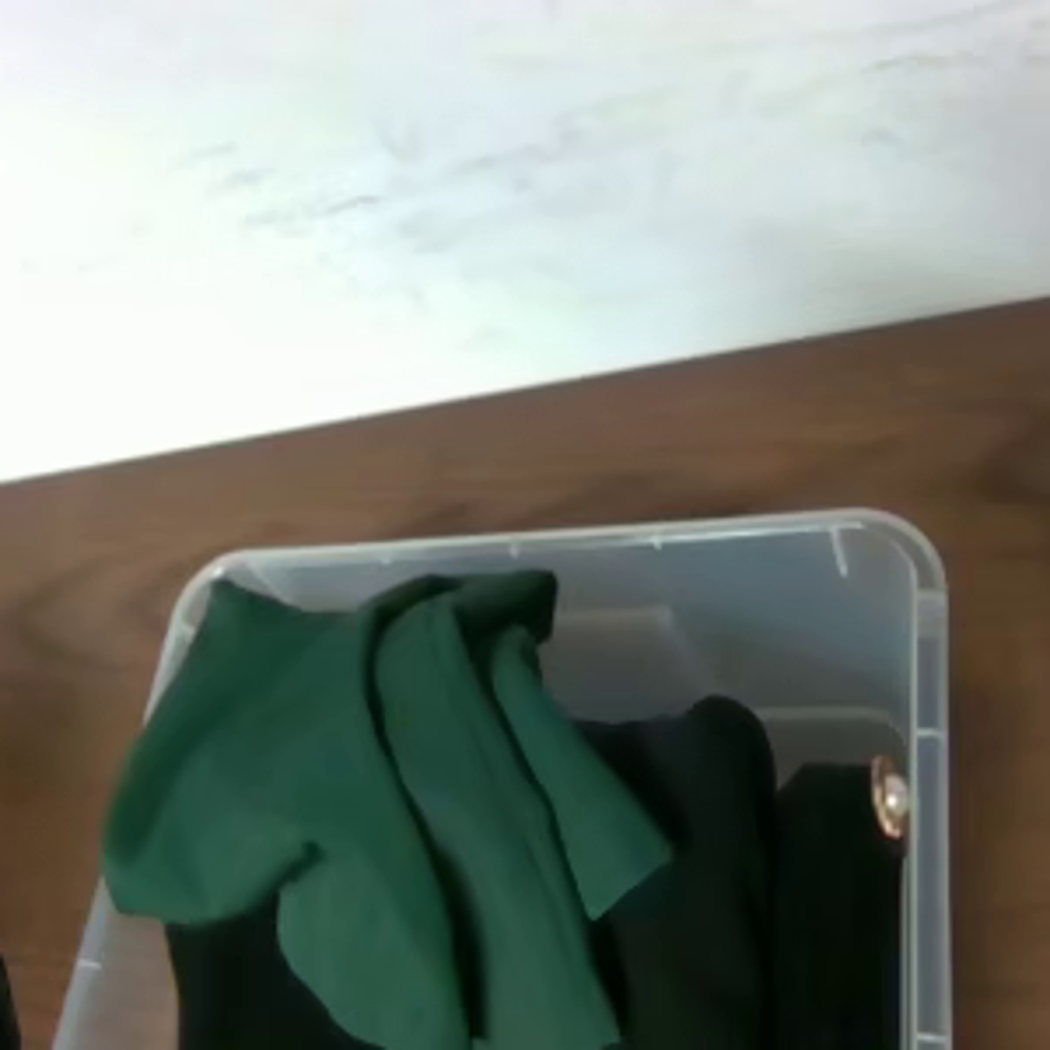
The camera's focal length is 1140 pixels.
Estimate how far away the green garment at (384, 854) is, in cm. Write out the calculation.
Real size ≈ 13.5 cm
Opposite edges: (376, 601), (391, 1049)
Apparent size = sqrt((391 - 376)^2 + (1049 - 601)^2) = 448 px
Depth = focal length * real size / apparent size = 1140 * 13.5 / 448 = 34.4 cm
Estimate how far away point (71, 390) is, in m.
0.62
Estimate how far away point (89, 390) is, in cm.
61.9
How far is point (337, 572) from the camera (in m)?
0.42
